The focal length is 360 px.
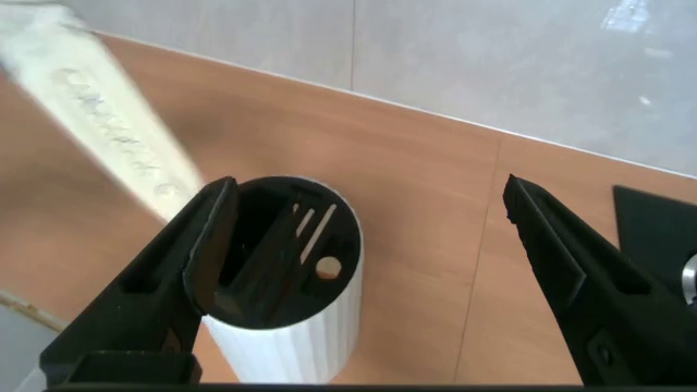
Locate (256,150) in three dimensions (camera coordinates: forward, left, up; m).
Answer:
(0.672, 0.171, 0.086)

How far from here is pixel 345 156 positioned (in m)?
0.662

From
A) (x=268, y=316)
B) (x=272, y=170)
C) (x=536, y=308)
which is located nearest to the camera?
(x=268, y=316)

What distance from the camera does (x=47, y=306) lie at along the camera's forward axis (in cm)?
46.2

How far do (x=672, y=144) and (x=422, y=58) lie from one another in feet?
1.441

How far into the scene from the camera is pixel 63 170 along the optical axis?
632 millimetres

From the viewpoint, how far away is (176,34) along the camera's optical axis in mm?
812

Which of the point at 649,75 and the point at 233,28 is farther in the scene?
the point at 233,28

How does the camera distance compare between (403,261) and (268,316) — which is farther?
(403,261)

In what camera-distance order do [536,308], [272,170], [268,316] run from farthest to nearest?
[272,170] → [536,308] → [268,316]

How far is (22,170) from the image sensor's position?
24.90 inches

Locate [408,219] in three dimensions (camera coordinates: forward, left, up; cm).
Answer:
(56.3, -9.8, -3.7)

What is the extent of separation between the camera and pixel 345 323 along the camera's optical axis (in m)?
0.318

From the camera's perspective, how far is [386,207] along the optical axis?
0.578 metres

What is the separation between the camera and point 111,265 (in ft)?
1.647

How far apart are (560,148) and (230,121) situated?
64.8 centimetres

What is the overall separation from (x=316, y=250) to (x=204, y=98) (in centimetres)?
63.5

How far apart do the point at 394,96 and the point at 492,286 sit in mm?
407

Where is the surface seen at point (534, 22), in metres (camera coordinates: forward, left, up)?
(0.528, -0.281, 0.261)

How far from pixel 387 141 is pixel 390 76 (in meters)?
0.124

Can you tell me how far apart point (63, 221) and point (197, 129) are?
0.278 m

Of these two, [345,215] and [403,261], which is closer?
[345,215]

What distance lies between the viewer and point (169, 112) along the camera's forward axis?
0.748m
